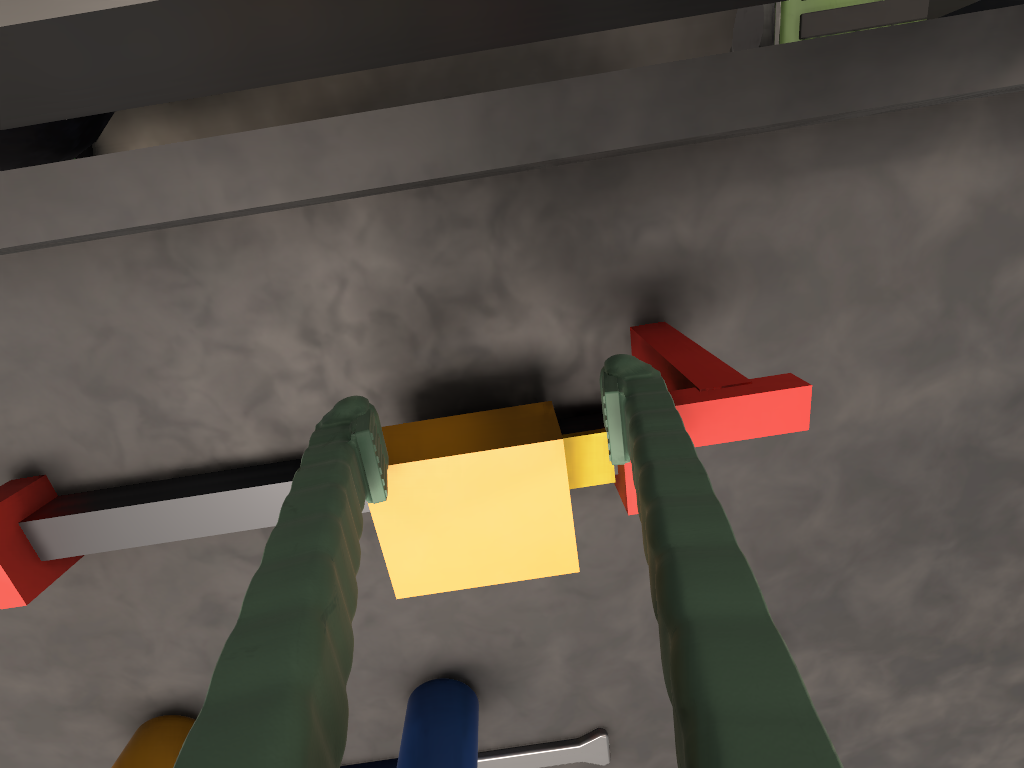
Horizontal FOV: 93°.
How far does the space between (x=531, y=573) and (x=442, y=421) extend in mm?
99

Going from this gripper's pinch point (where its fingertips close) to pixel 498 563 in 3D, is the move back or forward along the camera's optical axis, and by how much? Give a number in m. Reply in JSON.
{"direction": "forward", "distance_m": 0.035}

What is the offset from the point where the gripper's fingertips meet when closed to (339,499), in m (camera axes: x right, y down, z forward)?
(-0.043, 0.019, -0.086)

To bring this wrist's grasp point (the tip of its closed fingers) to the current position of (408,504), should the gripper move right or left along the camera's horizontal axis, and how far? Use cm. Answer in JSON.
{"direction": "left", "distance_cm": 4.5}

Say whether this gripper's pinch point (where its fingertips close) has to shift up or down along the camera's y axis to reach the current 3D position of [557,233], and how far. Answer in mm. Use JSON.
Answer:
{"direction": "up", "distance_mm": 104}

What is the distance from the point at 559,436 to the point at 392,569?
119 mm

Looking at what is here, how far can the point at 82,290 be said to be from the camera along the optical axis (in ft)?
0.939

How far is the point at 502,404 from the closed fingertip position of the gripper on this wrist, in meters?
0.089

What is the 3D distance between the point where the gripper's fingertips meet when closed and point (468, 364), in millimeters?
86

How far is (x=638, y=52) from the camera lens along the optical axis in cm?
107.3

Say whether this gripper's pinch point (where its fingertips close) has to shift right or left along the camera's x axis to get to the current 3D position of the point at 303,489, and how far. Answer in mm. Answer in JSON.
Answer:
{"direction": "left", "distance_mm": 57}

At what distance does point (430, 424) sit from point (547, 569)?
0.344ft

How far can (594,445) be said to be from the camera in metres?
0.297

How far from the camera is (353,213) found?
0.277 m

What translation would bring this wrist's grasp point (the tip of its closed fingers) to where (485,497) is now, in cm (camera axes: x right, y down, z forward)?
(-0.5, 4.3, 2.0)

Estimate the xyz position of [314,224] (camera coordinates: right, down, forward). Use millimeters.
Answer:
(-113, -91, 279)

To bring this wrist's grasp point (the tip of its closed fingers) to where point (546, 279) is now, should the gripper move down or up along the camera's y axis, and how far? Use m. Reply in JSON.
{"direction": "up", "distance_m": 0.079}

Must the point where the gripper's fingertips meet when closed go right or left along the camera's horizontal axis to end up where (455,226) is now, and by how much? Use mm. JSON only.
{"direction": "left", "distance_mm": 24}

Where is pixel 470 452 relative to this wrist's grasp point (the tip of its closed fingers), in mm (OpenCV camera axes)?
(-12, 18, 11)

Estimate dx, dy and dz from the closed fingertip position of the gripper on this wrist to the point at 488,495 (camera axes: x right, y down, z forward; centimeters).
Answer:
(-0.3, 4.2, 2.0)
